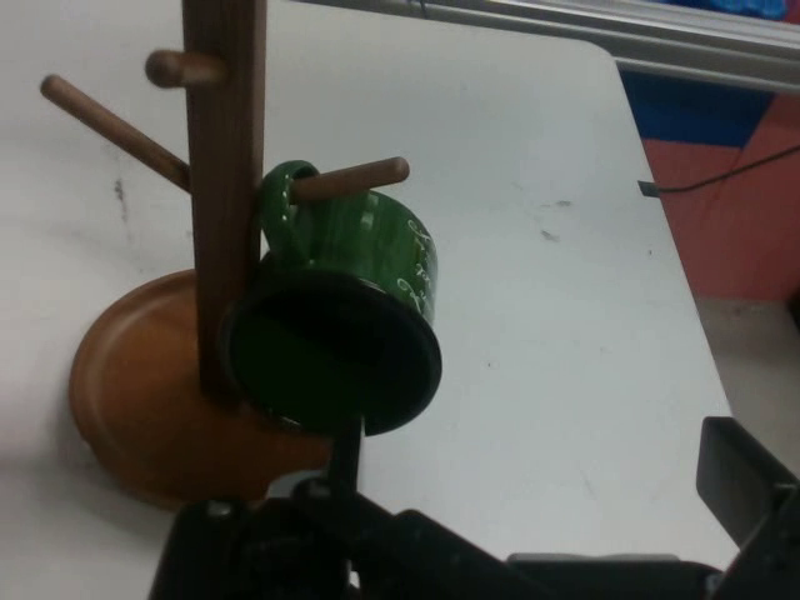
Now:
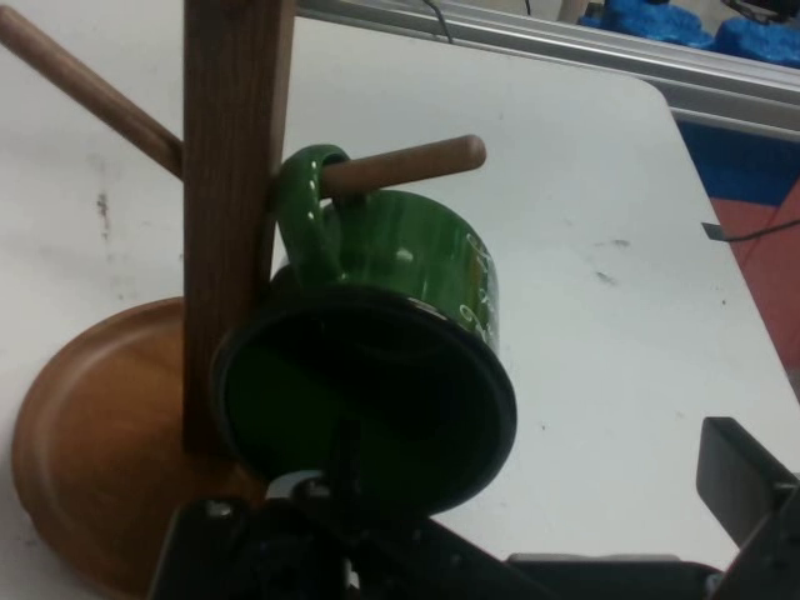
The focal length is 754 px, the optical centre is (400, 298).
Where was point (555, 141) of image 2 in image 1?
[512, 111]
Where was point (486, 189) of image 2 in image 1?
[449, 160]
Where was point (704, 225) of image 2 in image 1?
[639, 183]
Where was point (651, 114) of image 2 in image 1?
[602, 79]
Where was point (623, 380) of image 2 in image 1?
[558, 322]
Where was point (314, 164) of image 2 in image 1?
[287, 176]
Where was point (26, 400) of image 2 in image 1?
[76, 358]
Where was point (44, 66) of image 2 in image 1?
[84, 117]
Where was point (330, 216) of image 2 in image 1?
[301, 215]
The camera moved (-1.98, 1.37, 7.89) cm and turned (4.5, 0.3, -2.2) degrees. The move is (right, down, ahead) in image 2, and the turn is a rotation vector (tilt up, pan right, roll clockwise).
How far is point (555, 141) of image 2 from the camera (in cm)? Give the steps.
Same point in image 1: (512, 111)
Lens distortion: small
With the camera's turn undone = (512, 111) rotated by (-4.5, -0.3, 2.2) degrees = (512, 177)
Shift in x = 512 - 555 = -43 px
Pixels from centre = 512 - 400 = 112 px
Depth = (focal length * move right - pixels from centre * move ahead) / shift = (754 * (-1.98) - 112 * 7.89) / (-43) = (-1492.92 - 883.68) / (-43) = -2376.6 / (-43) = 55.3 cm
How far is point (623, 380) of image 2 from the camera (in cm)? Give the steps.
Same point in image 1: (558, 322)
Lens distortion: small
With the camera's turn undone = (558, 322) rotated by (-4.5, -0.3, 2.2) degrees = (553, 387)
Shift in x = 553 - 623 = -70 px
Pixels from centre = 553 - 400 = 153 px
Depth = (focal length * move right - pixels from centre * move ahead) / shift = (754 * (-1.98) - 153 * 7.89) / (-70) = (-1492.92 - 1207.17) / (-70) = -2700.09 / (-70) = 38.6 cm
